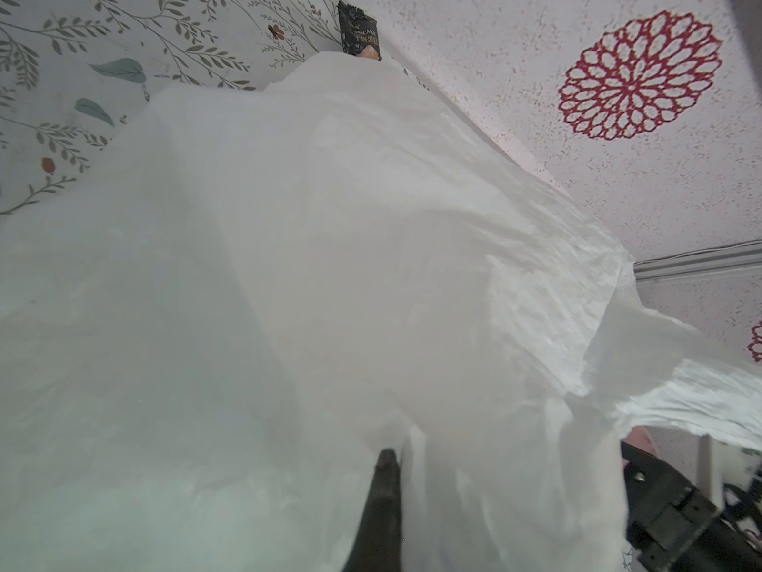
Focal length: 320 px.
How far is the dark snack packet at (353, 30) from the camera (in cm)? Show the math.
Real size: about 4.2 cm
Edge pixels: (340, 32), (376, 28)
Size in the image = sqrt((376 - 340)^2 + (32 - 28)^2) = 36 px
Depth = focal length * real size / size in the image = 320 * 4.2 / 36 = 37.3 cm
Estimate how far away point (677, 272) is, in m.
0.734
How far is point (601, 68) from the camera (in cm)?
41.7
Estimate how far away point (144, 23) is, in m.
0.262
